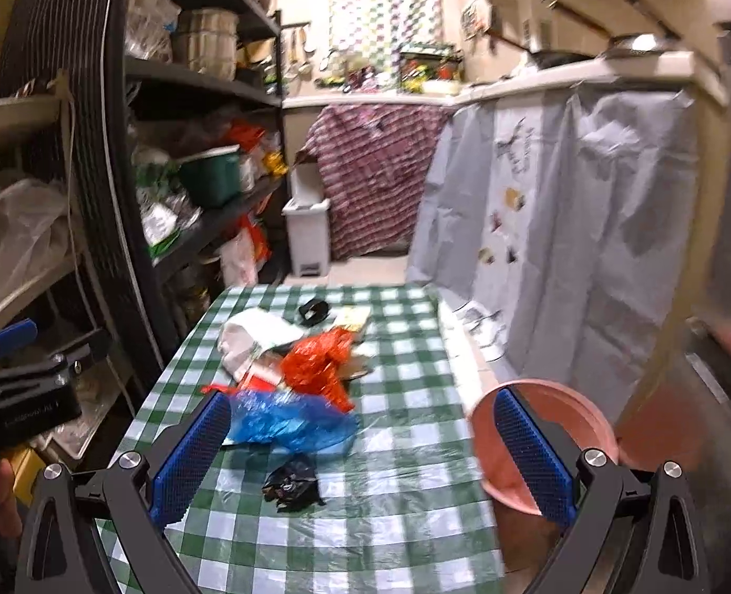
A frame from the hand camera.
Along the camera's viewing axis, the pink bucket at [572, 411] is 0.434 metres out.
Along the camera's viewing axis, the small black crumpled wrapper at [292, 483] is 0.281 metres out.
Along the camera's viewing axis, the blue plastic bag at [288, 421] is 0.311 metres out.
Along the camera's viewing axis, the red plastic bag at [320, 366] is 0.368 metres out.
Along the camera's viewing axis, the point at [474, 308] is 1.142 metres out.
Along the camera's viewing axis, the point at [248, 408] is 0.292 metres out.
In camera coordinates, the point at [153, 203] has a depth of 0.541 metres.
